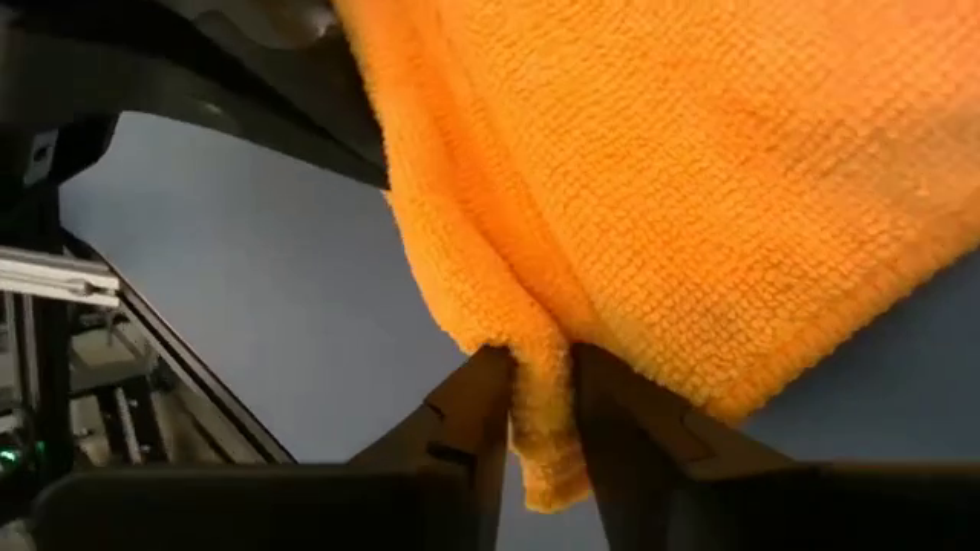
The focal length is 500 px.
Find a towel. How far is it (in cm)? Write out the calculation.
Pixel: (685, 167)
Edge pixels: (408, 255), (959, 255)
Span in the image = 959 − 408 = 551 px
Physical span ≈ 10.2 cm
Depth = focal length × physical span ÷ span in the image = 500 × 10.2 ÷ 551 = 9.3 cm
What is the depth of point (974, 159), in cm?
8.0
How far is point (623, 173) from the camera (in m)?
0.11
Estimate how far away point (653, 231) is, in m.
0.10
